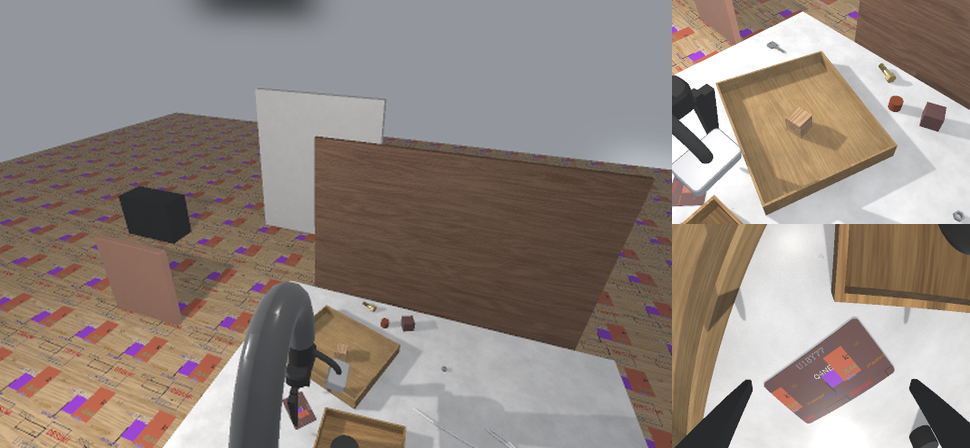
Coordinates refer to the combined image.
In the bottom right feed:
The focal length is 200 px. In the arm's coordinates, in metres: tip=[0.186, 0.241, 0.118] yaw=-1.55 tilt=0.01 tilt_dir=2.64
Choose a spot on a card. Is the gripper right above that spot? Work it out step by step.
Card: pixel (831, 374)
Where the gripper would land: (831, 369)
Offset right in the picture ≈ 0.000 m
Offset up in the picture ≈ -0.004 m
Picture right, in the arm's axes = (cos(yaw), sin(yaw)) = (cos(-1.55), sin(-1.55)) = (0.021, -1.000)
Picture up, in the arm's axes = (-sin(yaw), cos(yaw)) = (1.000, 0.021)
Move = offset right × picture right + offset up × picture up = 0.000 × (0.021, -1.000) + (-0.004) × (1.000, 0.021) = (-0.004, 0.000) m
New position = tip + move = (0.186, 0.241) + (-0.004, 0.000) = (0.182, 0.241) m
Distance to move = √((-0.004)² + 0.000²) = 0.004 m
Lined up (within 0.02 m)? 0.004 < 0.02, so yes
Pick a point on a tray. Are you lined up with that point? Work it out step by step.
Tray: pixel (914, 237)
Where the gripper would land: (831, 369)
Offset right in the picture ≈ 0.050 m
Offset up in the picture ≈ 0.092 m
Picture right, in the arm's axes = (cos(yaw), sin(yaw)) = (cos(-1.55), sin(-1.55)) = (0.021, -1.000)
Picture up, in the arm's axes = (-sin(yaw), cos(yaw)) = (1.000, 0.021)
Move = offset right × picture right + offset up × picture up = 0.050 × (0.021, -1.000) + 0.092 × (1.000, 0.021) = (0.093, -0.048) m
New position = tip + move = (0.186, 0.241) + (0.093, -0.048) = (0.279, 0.193) m
Distance to move = √(0.093² + (-0.048)²) = 0.105 m
Lined up (within 0.02 m)? 0.105 ≥ 0.02, so no
